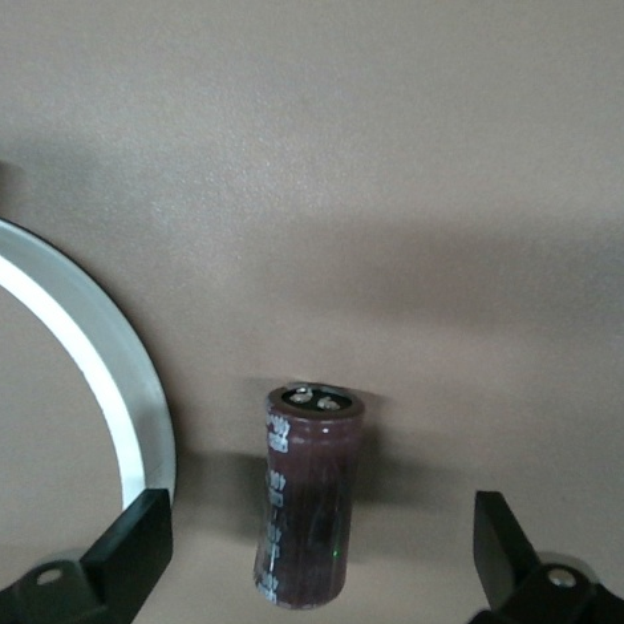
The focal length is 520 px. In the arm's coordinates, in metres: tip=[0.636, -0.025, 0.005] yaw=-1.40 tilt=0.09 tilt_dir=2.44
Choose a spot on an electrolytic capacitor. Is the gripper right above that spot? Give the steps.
Electrolytic capacitor: pixel (313, 418)
Where the gripper would land: (322, 518)
Error right in the picture ≈ 0.002 m
Error up in the picture ≈ 0.039 m
Picture right, in the arm's axes = (cos(yaw), sin(yaw)) = (cos(-1.40), sin(-1.40)) = (0.170, -0.985)
Picture up, in the arm's axes = (-sin(yaw), cos(yaw)) = (0.985, 0.170)
Move = error right × picture right + error up × picture up = 0.002 × (0.170, -0.985) + 0.039 × (0.985, 0.170) = (0.039, 0.005) m
Goal = tip + move = (0.636, -0.025) + (0.039, 0.005) = (0.675, -0.020) m
Length of the move = √(0.039² + 0.005²) = 0.039 m
Lined up (within 0.02 m)? 0.039 ≥ 0.02, so no
